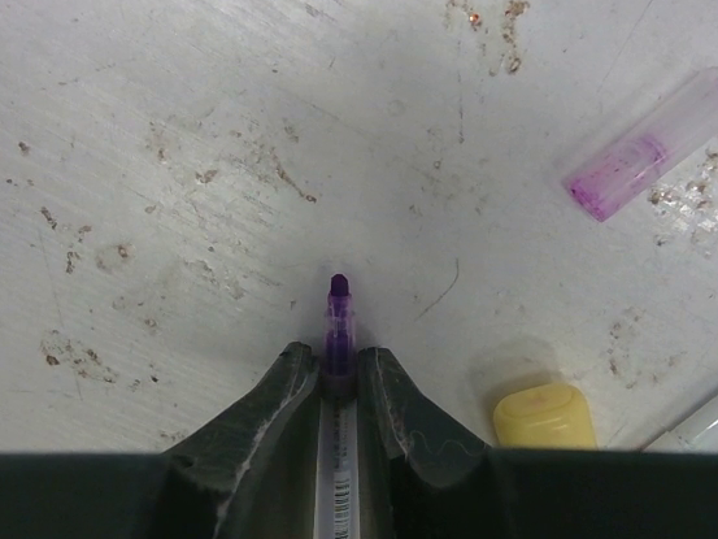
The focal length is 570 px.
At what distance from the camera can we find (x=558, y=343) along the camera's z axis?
151mm

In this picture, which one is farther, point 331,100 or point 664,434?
point 664,434

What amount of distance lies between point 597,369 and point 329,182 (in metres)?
0.09

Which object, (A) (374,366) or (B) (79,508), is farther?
(A) (374,366)

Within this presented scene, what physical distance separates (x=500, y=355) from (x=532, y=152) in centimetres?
5.4

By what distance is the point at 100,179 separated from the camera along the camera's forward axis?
0.14 m

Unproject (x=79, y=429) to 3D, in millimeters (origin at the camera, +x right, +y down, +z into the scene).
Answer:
(-80, 46, 158)

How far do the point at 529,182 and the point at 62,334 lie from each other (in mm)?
127

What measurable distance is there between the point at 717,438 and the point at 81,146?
0.18 meters

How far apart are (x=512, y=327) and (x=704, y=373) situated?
5.7cm

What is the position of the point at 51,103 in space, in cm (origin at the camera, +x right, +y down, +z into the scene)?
(-7.1, -3.8, 12.9)

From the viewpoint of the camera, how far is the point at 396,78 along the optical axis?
0.422ft

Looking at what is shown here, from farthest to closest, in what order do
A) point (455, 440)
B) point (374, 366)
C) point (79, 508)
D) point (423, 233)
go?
point (423, 233) > point (374, 366) > point (455, 440) > point (79, 508)

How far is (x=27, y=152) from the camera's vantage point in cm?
13.3

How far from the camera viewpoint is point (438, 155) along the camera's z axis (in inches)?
5.29

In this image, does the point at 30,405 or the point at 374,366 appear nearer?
the point at 374,366

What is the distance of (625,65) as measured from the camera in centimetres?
12.9

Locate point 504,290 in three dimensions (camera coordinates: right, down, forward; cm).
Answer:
(3.8, 0.5, 14.6)

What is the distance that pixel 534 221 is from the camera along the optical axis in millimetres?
140

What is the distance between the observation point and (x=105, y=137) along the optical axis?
0.13 m

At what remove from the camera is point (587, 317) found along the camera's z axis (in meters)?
0.15

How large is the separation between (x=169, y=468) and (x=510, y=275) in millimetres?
122

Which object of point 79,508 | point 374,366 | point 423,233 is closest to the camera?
point 79,508
